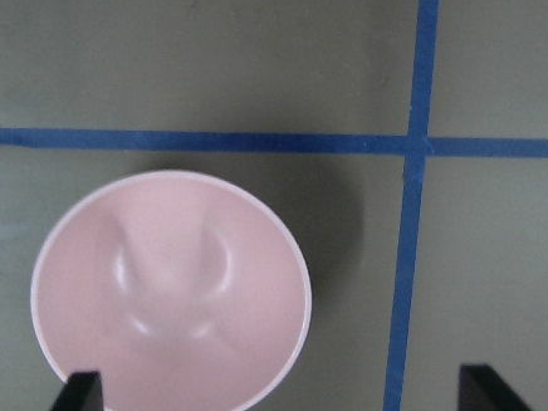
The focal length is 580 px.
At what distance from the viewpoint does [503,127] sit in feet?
0.980

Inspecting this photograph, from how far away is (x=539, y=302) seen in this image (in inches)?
12.87

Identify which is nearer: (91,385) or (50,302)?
(91,385)

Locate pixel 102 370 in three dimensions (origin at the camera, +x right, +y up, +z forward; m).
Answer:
(-0.081, -0.078, 0.276)

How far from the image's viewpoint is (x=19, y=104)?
273 millimetres

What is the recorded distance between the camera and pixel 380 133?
0.964 ft

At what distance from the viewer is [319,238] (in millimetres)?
306

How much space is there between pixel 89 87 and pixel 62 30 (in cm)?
2.9

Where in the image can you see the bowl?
(171, 302)

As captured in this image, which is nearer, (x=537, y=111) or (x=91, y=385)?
(x=91, y=385)

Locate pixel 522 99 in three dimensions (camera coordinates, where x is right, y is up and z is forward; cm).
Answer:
(12.3, 5.3, 29.6)

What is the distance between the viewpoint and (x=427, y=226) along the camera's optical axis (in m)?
0.309

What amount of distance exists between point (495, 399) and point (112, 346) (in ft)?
0.660

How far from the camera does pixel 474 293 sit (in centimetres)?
32.2

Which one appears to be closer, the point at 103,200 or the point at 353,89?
the point at 103,200

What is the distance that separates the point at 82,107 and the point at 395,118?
0.154m

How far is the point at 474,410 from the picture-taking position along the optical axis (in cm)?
14.3

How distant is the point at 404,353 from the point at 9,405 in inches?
8.54
